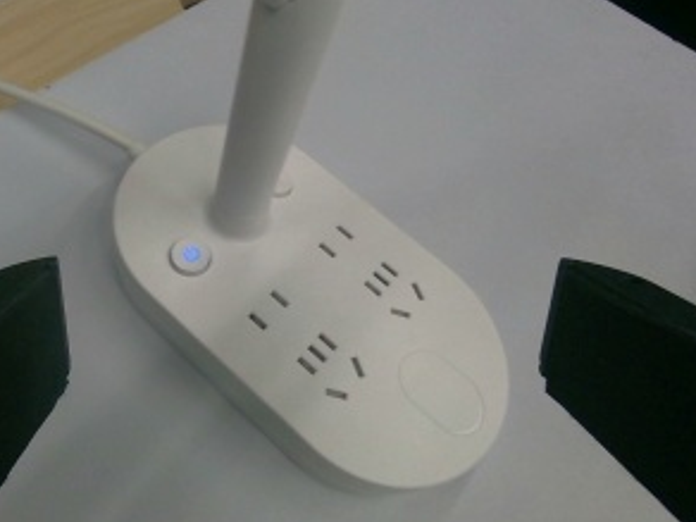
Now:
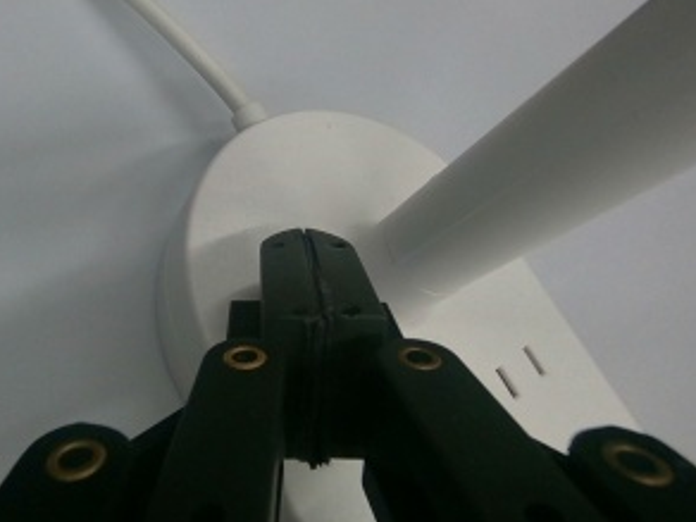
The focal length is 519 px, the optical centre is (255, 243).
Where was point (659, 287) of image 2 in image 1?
[480, 147]
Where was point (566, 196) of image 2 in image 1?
[259, 153]
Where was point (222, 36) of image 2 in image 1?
[111, 99]
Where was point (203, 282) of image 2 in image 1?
[131, 256]
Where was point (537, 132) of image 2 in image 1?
[234, 130]
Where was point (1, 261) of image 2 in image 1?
hidden
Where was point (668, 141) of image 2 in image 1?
[272, 121]
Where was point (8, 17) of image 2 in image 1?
out of view
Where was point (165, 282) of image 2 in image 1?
[117, 265]
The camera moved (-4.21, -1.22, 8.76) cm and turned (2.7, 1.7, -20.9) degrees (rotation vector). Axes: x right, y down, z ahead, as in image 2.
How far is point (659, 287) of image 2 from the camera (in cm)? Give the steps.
Match in image 1: (480, 147)
Lens distortion: small
Corrected for the turn = (480, 147) rotated by (-2.7, -1.7, 20.9) degrees = (476, 255)
Shift in x = 476 - 659 = -183 px
Pixels from centre = 476 - 255 = 221 px
Depth = (focal length × move right - pixels from centre × move ahead) / shift = (519 × (-4.21) - 221 × 8.76) / (-183) = (-2184.99 - 1935.96) / (-183) = -4120.95 / (-183) = 22.5 cm
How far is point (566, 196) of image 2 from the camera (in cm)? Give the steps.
Match in image 1: (259, 153)
Lens distortion: small
Corrected for the turn = (259, 153) rotated by (-2.7, -1.7, 20.9) degrees = (271, 182)
Shift in x = 271 - 566 = -295 px
Pixels from centre = 271 - 255 = 16 px
Depth = (focal length × move right - pixels from centre × move ahead) / shift = (519 × (-4.21) - 16 × 8.76) / (-295) = (-2184.99 - 140.16) / (-295) = -2325.15 / (-295) = 7.9 cm
